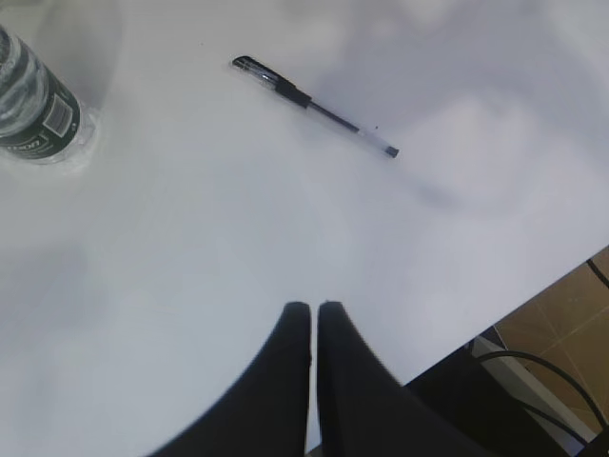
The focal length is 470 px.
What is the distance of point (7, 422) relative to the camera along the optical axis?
326 mm

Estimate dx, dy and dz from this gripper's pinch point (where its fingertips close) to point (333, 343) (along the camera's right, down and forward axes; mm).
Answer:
(4, -5, -25)

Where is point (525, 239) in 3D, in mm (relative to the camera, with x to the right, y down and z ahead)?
(179, 21, 383)

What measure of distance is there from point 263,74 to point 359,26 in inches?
3.59

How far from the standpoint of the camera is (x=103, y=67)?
362 mm

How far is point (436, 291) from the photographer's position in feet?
1.213

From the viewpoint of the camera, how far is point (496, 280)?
14.82 inches

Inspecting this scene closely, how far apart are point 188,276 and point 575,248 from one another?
1.021 feet

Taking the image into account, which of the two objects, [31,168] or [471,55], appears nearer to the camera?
[31,168]

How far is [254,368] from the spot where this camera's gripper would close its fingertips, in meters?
0.036

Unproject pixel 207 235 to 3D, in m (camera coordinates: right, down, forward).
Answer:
(-0.074, 0.017, 0.355)

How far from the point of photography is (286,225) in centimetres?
36.3

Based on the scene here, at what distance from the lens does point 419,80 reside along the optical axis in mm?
388

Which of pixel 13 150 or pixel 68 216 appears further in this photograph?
pixel 68 216

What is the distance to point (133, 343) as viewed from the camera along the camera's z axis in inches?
13.42

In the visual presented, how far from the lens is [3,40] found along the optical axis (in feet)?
0.780

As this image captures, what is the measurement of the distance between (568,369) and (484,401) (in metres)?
0.533

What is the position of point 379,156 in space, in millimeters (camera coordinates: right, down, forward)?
(60, -46, 377)

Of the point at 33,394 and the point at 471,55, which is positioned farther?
the point at 471,55

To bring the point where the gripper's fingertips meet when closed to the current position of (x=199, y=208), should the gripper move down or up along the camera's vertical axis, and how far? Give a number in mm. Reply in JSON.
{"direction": "up", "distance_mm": 35}

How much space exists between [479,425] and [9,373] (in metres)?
0.511

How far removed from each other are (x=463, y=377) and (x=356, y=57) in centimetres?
44.7

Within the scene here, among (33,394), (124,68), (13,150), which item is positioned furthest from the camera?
(124,68)

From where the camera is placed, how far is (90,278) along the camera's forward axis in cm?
34.3

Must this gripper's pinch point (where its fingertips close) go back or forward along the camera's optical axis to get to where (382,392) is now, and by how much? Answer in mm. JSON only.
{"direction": "back", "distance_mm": 42}

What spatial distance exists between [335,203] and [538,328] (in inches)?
32.86

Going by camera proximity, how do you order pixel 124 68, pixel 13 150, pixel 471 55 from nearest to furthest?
pixel 13 150 < pixel 124 68 < pixel 471 55
